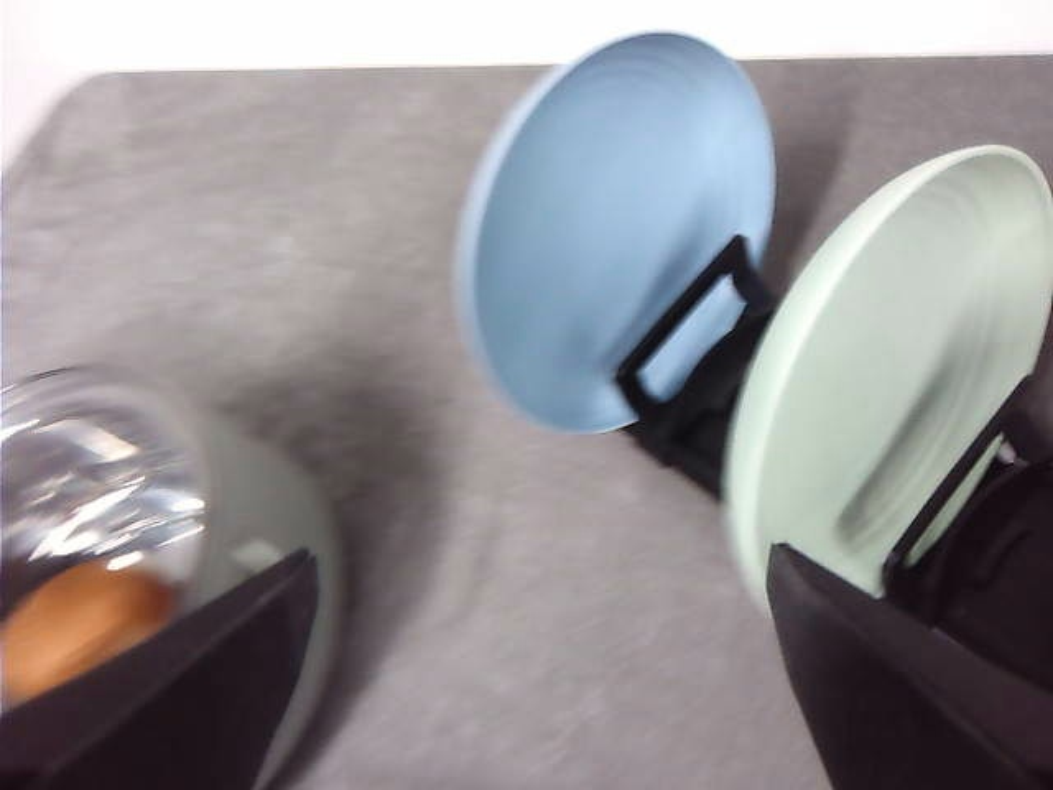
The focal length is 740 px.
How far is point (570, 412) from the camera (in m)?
0.401
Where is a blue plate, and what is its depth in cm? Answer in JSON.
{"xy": [619, 231], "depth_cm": 39.5}
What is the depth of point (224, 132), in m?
0.723
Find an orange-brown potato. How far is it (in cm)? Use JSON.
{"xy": [73, 626], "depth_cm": 38.1}
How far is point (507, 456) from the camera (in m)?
0.467
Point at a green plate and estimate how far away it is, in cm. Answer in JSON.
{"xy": [889, 379], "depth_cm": 32.5}
